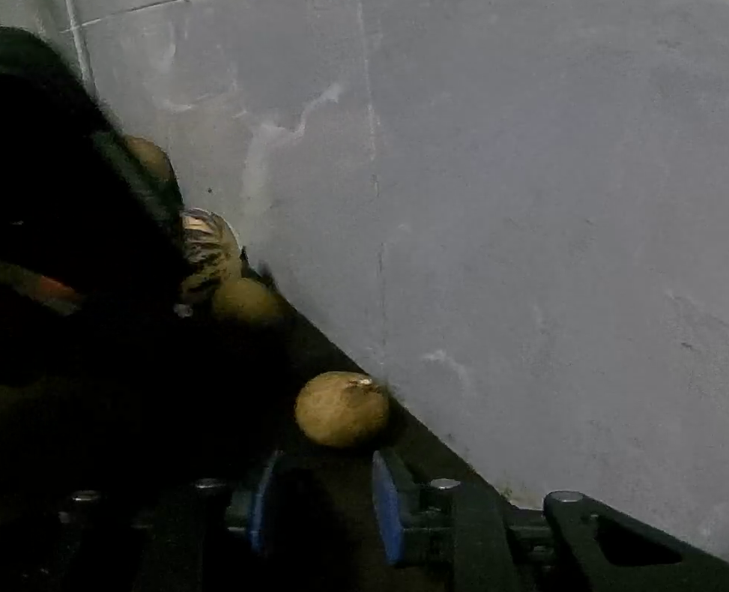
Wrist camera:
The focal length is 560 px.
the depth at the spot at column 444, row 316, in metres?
0.142 m.

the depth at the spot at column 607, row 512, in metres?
0.081 m.

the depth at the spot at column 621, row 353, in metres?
0.095 m.

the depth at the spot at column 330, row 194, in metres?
0.171 m.

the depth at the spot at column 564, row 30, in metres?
0.081 m.

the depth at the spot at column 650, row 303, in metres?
0.086 m.

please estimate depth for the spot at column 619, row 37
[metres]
0.072 m.

